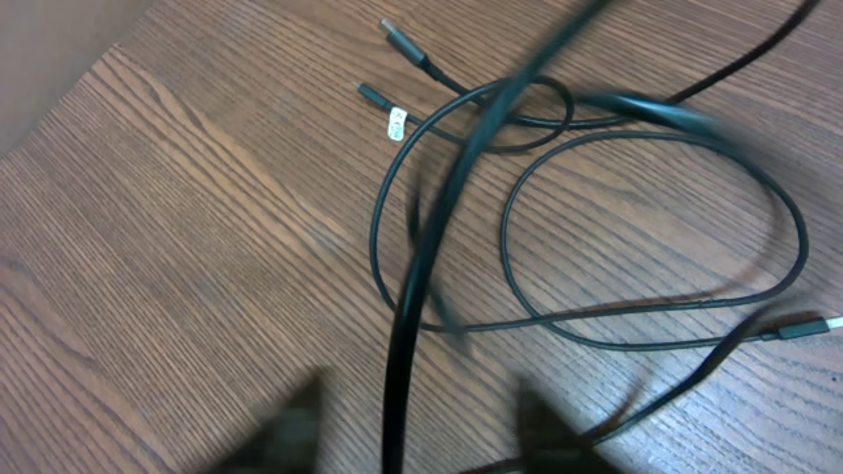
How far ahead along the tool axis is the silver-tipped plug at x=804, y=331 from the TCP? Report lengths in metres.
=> 0.093 metres
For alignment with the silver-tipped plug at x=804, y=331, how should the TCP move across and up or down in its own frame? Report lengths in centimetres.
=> Right 18.4 centimetres, then down 5.7 centimetres
